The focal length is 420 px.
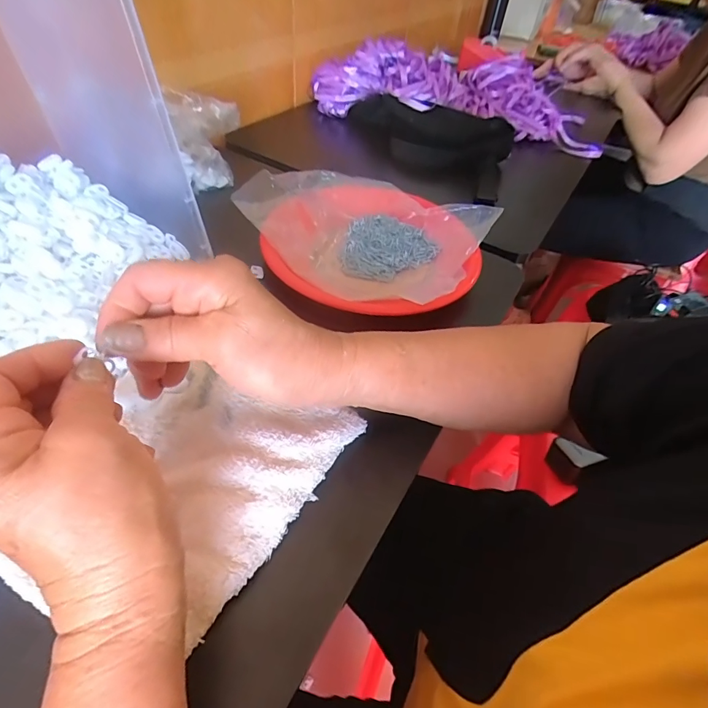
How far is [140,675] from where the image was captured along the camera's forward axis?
149 millimetres

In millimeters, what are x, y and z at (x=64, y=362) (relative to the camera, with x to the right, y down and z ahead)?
(-141, 4, 206)

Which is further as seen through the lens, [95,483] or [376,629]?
[376,629]

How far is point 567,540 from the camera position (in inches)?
18.35

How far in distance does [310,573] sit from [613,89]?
1262 millimetres

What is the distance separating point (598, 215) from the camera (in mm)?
1041

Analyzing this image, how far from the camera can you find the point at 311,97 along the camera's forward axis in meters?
0.758

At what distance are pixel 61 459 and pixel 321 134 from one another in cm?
74.6

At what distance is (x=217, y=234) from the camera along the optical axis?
0.574m

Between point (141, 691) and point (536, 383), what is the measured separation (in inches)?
10.78

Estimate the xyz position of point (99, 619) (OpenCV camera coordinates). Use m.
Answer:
(-0.091, 0.095, 0.152)

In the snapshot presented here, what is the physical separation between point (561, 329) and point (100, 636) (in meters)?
0.339

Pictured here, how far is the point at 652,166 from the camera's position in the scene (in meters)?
0.914

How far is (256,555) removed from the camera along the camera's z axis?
0.243 meters

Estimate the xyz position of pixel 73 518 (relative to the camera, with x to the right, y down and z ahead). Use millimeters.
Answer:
(-101, 59, 152)

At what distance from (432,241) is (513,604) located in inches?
16.28

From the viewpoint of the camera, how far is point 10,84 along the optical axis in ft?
1.192

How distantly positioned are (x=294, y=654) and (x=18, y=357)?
20.2 centimetres

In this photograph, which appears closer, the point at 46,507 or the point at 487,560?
the point at 46,507

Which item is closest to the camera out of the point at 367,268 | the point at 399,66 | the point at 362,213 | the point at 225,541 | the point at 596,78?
the point at 225,541

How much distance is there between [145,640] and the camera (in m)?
0.155

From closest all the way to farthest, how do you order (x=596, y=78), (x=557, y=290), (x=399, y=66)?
(x=399, y=66)
(x=596, y=78)
(x=557, y=290)
